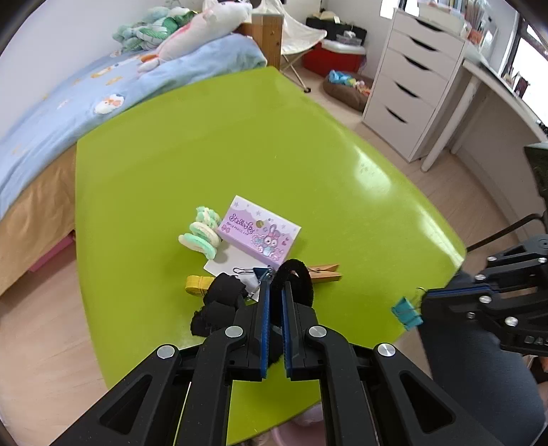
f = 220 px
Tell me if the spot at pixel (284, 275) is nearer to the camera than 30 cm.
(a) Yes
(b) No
(a) Yes
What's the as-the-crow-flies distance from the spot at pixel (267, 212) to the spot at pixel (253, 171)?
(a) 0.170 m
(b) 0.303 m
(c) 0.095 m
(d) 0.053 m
(c) 0.095 m
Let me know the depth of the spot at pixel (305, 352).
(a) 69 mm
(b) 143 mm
(a) 69 mm
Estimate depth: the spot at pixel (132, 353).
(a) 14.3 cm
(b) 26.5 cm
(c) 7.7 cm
(a) 14.3 cm
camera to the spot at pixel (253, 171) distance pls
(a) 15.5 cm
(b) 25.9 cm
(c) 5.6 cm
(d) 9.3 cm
(b) 25.9 cm
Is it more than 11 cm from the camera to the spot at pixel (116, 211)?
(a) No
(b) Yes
(b) Yes
